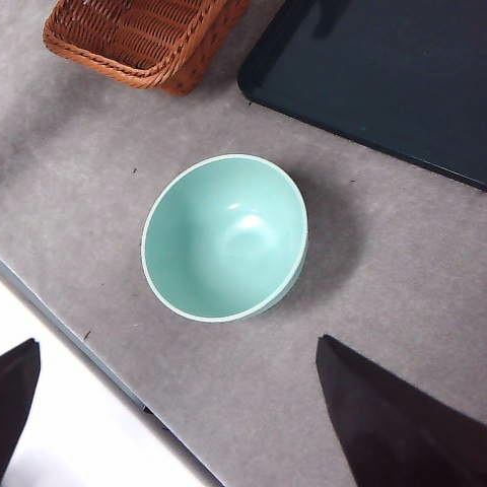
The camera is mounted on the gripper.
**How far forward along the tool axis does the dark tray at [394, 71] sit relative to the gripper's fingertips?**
26.3 cm

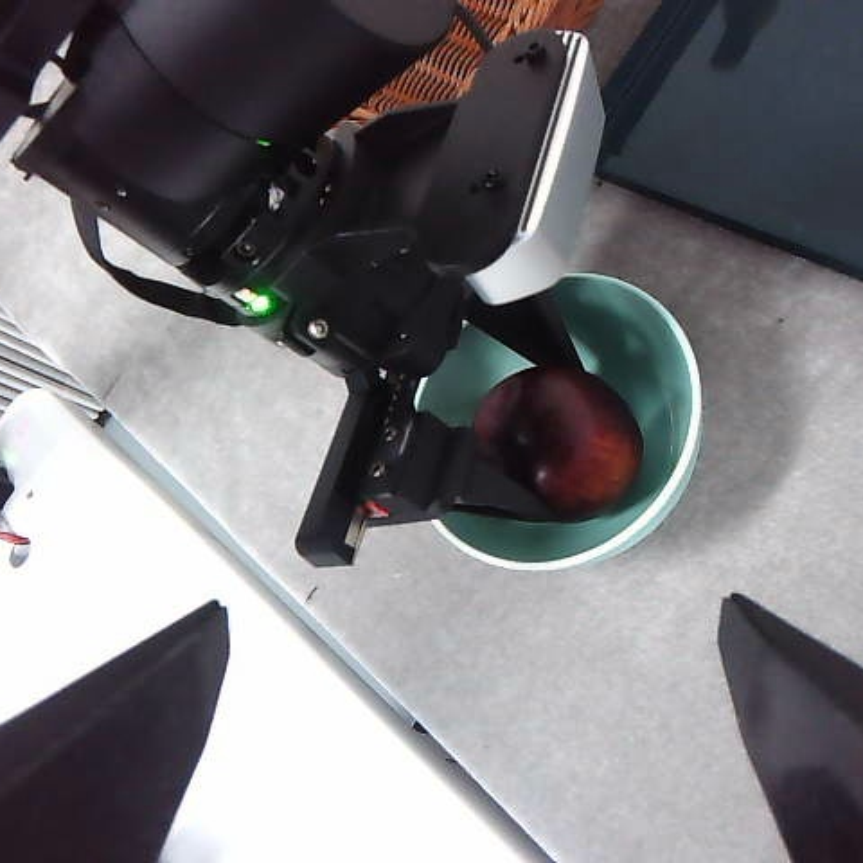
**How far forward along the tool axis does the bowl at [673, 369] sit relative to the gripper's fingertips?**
18.7 cm

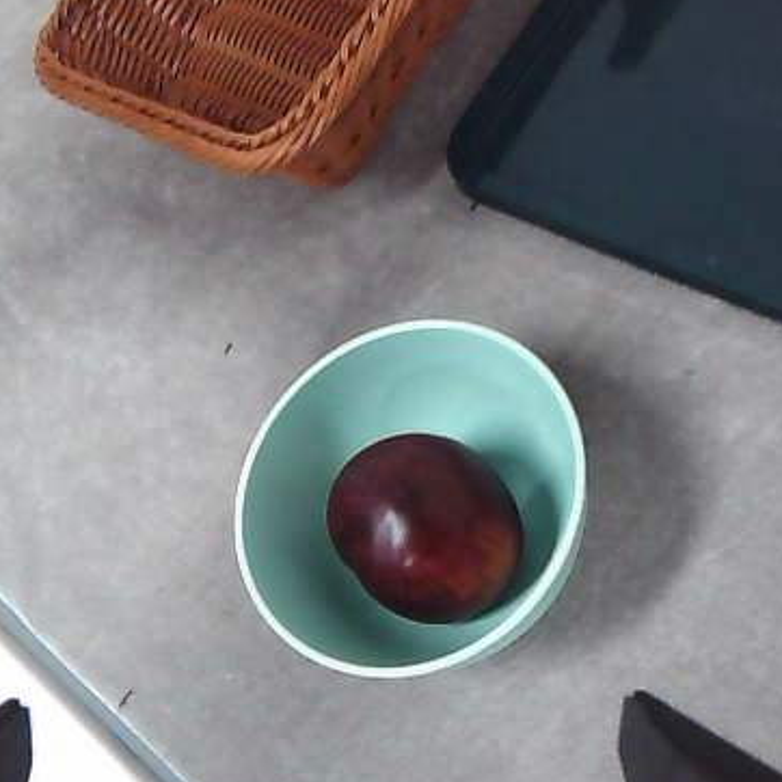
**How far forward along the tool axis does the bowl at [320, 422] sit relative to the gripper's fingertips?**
23.8 cm

